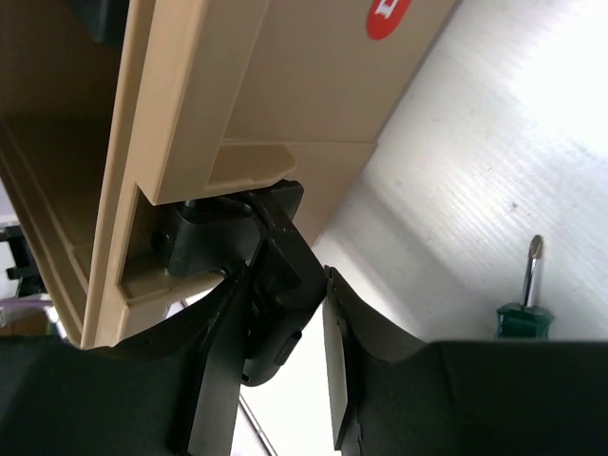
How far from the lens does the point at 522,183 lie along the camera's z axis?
194 millimetres

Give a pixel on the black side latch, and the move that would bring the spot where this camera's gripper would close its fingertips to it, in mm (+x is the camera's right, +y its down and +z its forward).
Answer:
[271,237], offset (-5, -15, -22)

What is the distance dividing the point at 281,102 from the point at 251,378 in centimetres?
10.7

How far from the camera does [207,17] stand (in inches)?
3.22

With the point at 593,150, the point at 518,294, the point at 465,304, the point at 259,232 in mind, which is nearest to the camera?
the point at 259,232

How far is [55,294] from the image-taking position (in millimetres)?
197

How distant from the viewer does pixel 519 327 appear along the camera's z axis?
0.187 m

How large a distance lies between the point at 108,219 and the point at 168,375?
0.311ft

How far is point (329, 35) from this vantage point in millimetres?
140

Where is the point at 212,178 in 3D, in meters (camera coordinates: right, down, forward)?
(-0.031, -0.019, 0.125)

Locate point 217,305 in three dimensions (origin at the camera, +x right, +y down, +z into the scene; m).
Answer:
(-0.024, 0.020, 0.101)

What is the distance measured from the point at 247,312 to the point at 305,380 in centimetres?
22.6

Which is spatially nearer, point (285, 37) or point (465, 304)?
point (285, 37)

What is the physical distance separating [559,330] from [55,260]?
274 mm

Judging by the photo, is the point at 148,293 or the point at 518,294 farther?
the point at 518,294

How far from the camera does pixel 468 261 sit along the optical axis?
0.220 metres

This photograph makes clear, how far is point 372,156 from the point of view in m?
0.249

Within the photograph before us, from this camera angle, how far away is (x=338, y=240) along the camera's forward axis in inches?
11.15
